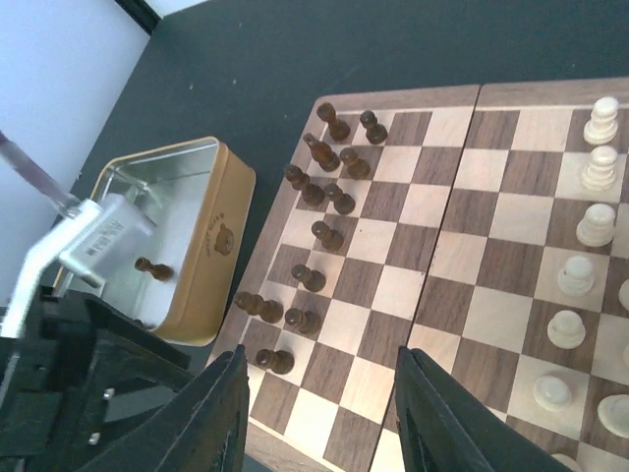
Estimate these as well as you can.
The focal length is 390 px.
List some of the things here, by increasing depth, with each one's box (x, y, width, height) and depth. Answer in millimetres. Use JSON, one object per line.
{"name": "white chess piece", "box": [533, 376, 39, 35], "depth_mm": 162}
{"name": "white chess piece", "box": [547, 310, 39, 39], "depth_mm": 171}
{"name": "white chess piece", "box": [557, 256, 37, 41], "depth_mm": 179}
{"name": "white chess piece", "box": [576, 204, 39, 43], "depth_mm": 186}
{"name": "white chess piece", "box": [581, 146, 37, 46], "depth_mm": 201}
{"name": "white chess piece", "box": [584, 96, 35, 50], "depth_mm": 209}
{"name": "wooden chessboard", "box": [212, 79, 417, 393], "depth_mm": 231}
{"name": "brown chess piece", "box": [256, 349, 39, 26], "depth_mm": 248}
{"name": "brown chess piece", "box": [285, 308, 36, 27], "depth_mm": 250}
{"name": "brown chess piece", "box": [291, 265, 35, 27], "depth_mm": 263}
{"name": "brown chess piece", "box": [312, 221, 32, 31], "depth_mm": 268}
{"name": "brown chess piece", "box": [234, 291, 49, 33], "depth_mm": 269}
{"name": "brown chess piece", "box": [324, 183, 32, 31], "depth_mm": 277}
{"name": "brown chess piece", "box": [340, 148, 31, 32], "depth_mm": 283}
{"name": "brown chess piece", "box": [360, 110, 27, 35], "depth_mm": 289}
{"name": "brown chess piece", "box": [303, 133, 37, 39], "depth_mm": 290}
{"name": "brown chess piece", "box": [284, 164, 40, 42], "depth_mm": 291}
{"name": "brown chess piece", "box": [316, 102, 34, 40], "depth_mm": 310}
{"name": "brown chess piece", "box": [135, 257, 39, 24], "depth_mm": 381}

